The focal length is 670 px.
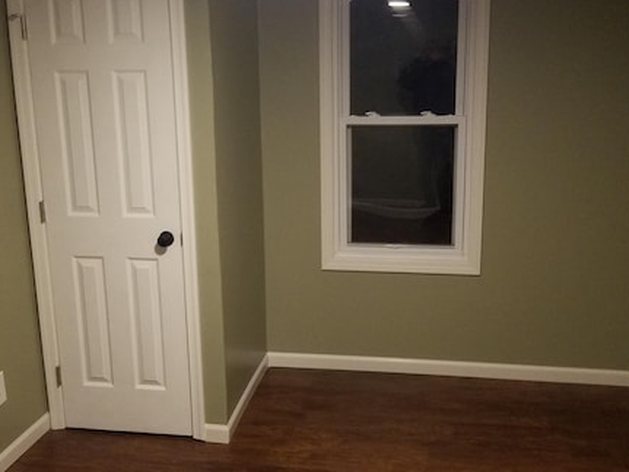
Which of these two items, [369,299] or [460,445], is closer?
[460,445]

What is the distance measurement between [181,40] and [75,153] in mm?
656

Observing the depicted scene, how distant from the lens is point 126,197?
2.78 meters

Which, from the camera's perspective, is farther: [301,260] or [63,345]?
[301,260]

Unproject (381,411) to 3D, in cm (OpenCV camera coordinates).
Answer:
(32, 84, 325)

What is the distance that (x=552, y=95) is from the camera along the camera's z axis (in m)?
3.22

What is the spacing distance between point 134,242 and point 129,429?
0.87 meters

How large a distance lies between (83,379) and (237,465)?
0.80 metres

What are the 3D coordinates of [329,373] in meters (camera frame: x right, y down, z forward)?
(0.08, 0.75, 3.68)

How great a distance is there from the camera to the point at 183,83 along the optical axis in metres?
2.61

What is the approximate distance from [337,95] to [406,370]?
151 cm

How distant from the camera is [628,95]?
10.4 feet

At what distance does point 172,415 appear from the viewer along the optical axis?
9.76 feet

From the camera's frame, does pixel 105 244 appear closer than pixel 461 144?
Yes

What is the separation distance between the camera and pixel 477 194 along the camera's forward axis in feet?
11.1

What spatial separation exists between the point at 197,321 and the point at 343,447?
833mm

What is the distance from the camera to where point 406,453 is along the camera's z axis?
2.88 meters

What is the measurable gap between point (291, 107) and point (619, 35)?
158cm

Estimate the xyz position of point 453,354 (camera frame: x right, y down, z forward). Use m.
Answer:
(0.73, 0.63, 3.62)

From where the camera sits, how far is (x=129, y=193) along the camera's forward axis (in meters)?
2.77

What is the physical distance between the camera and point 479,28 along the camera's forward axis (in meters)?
3.20
